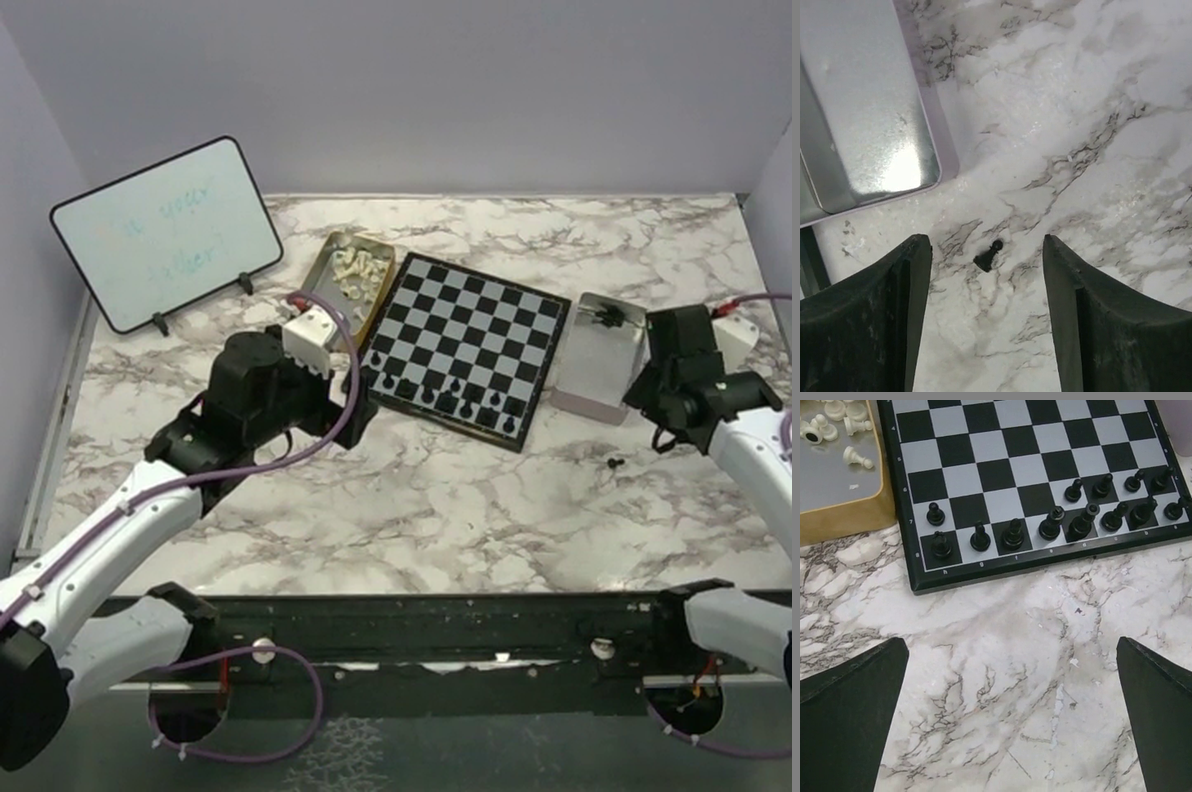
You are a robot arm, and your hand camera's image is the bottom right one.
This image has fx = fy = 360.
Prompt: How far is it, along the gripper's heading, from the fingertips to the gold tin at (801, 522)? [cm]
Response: About 14.4 cm

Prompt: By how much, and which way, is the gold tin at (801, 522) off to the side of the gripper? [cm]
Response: 17.0 cm to the left

